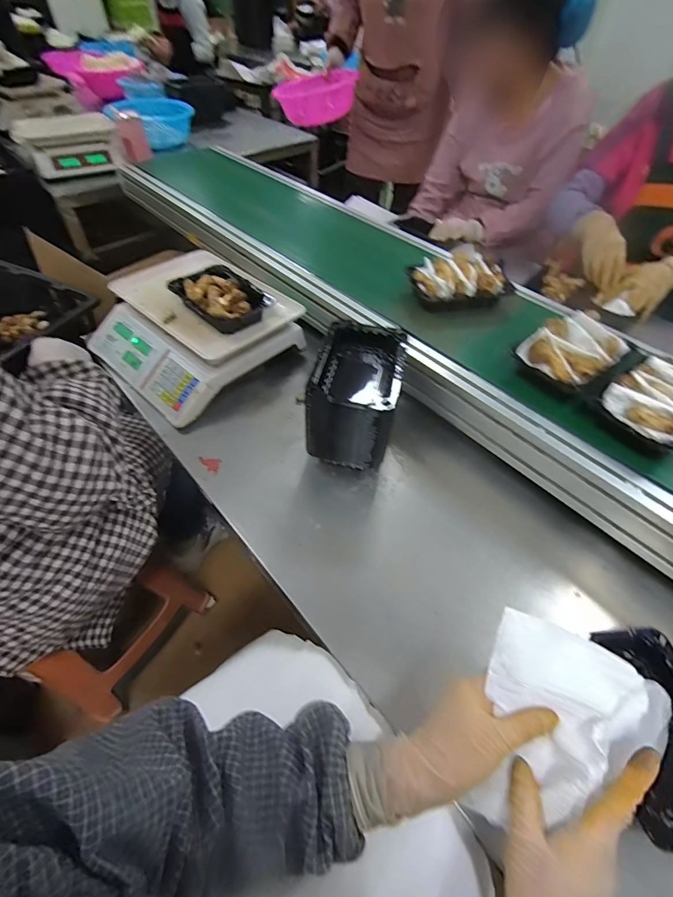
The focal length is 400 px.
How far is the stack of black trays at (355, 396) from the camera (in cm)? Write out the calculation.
Edges: (367, 325), (335, 466)
True size: about 23.6 cm
Size in pixels = sqrt((367 - 335)^2 + (466 - 325)^2) = 145 px
Depth = focal length * true size / size in pixels = 400 * 23.6 / 145 = 65.1 cm
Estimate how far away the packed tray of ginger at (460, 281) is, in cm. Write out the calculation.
Edges: (407, 277), (507, 278)
True size: about 19.0 cm
Size in pixels = sqrt((507 - 407)^2 + (278 - 277)^2) = 100 px
Depth = focal length * true size / size in pixels = 400 * 19.0 / 100 = 76.0 cm
